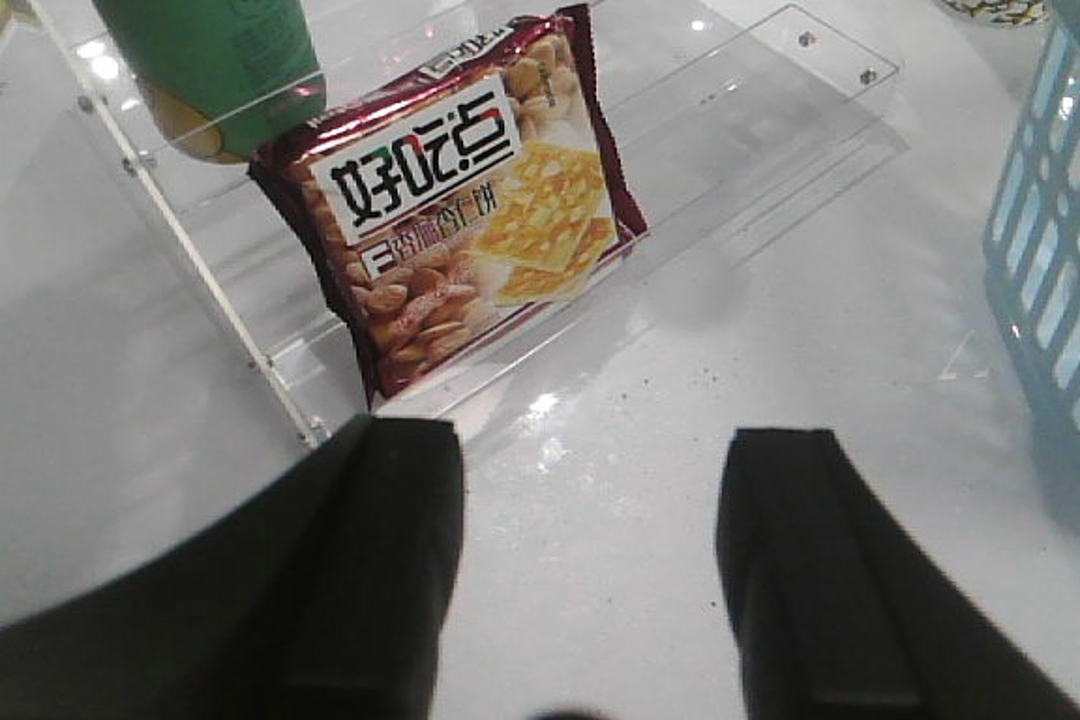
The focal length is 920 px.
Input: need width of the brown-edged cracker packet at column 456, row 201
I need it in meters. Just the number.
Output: 0.134
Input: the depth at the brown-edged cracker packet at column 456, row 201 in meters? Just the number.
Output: 0.358
